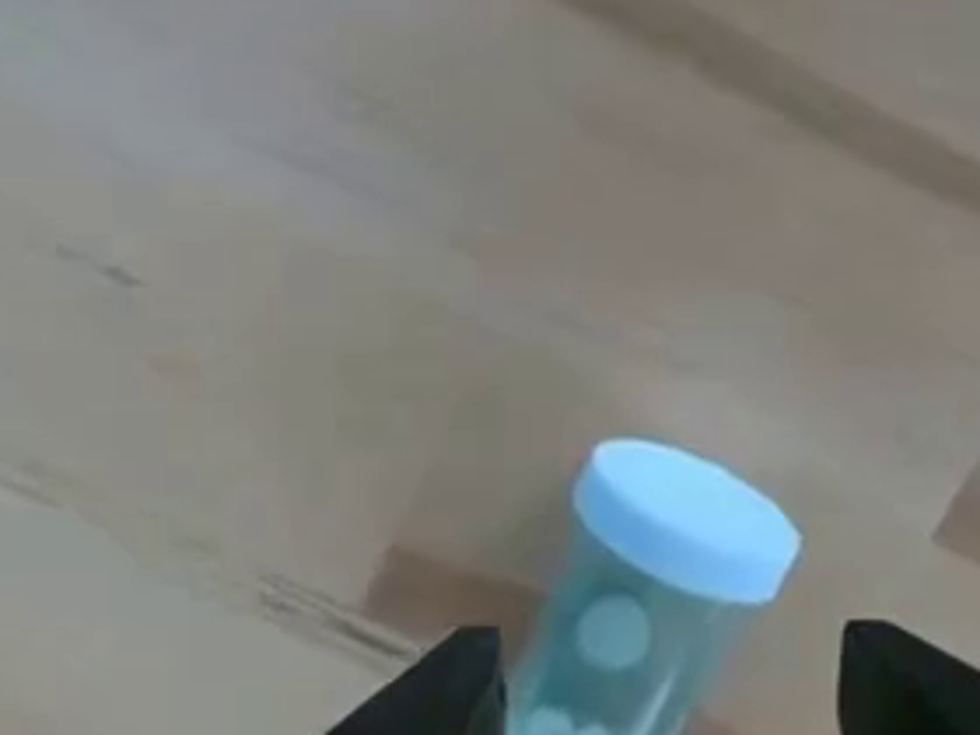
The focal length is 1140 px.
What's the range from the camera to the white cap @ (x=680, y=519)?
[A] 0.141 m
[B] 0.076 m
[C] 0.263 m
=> A
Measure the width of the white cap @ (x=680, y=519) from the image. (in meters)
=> 0.017 m
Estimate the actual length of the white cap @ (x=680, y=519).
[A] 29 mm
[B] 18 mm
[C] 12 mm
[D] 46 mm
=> A
